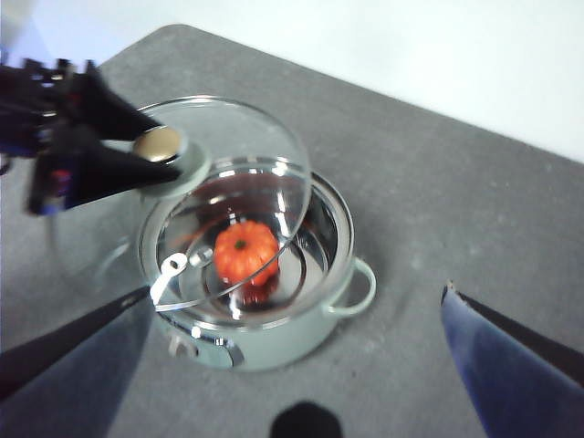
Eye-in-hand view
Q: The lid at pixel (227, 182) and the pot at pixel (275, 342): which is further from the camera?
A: lid
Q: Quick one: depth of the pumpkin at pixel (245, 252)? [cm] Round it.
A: 47
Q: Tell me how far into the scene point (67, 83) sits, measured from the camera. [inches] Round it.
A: 12
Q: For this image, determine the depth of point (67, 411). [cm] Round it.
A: 9
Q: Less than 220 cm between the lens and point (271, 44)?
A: yes
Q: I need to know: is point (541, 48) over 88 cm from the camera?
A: no
